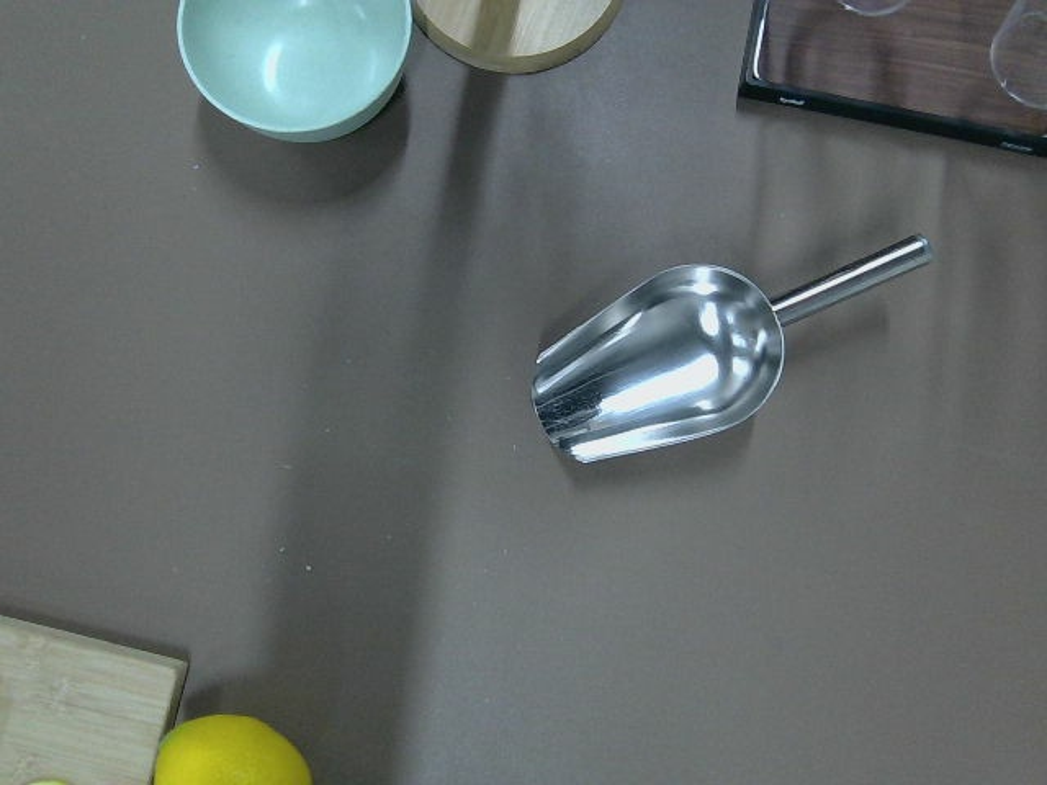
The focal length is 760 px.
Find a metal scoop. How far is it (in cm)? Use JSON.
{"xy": [681, 358], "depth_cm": 44.5}
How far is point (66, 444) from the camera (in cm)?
46.0
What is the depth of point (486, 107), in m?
0.487
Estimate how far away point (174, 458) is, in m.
0.460
